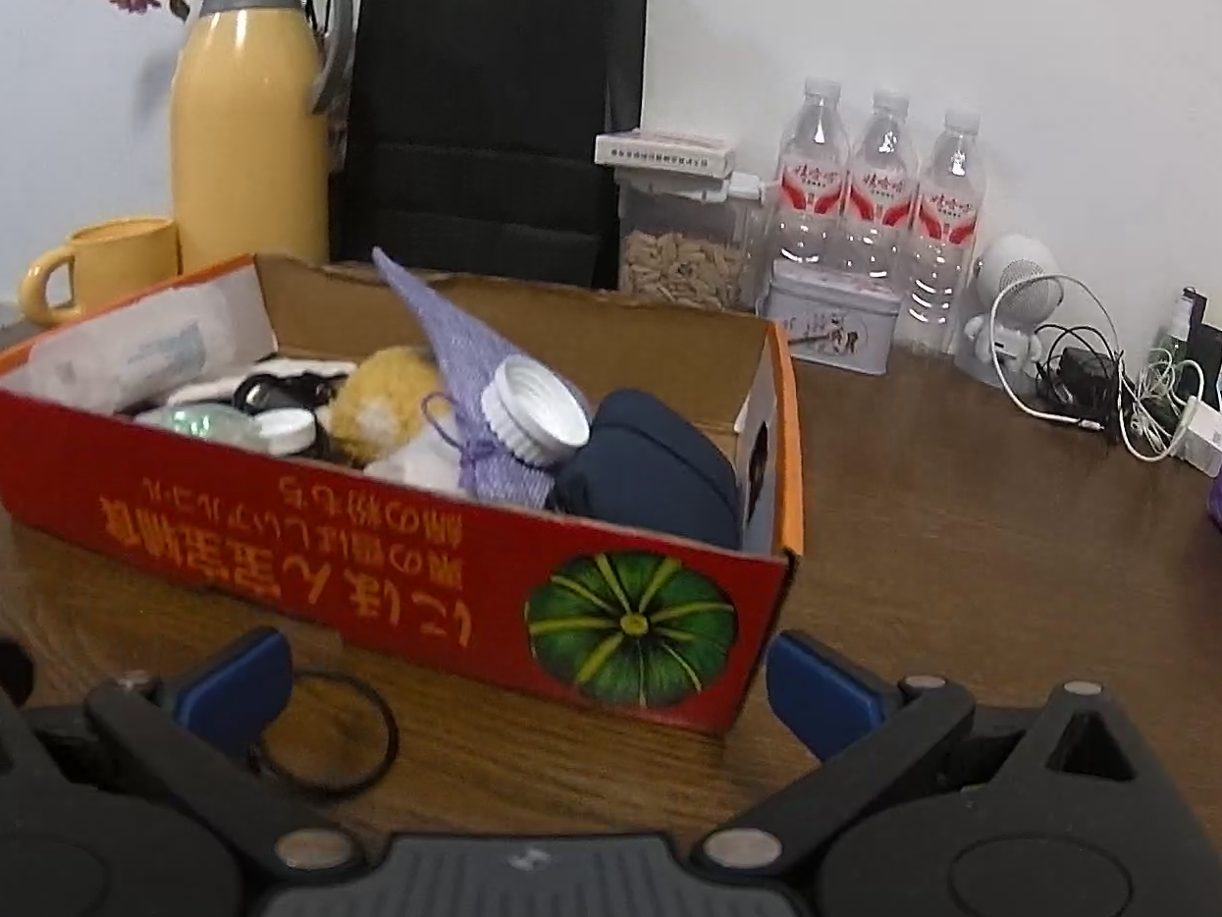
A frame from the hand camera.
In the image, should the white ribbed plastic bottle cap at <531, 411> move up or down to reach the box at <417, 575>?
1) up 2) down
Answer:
2)
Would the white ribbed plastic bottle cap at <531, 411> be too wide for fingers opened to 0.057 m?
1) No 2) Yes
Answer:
1)
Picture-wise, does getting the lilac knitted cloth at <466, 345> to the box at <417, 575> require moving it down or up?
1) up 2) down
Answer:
2)
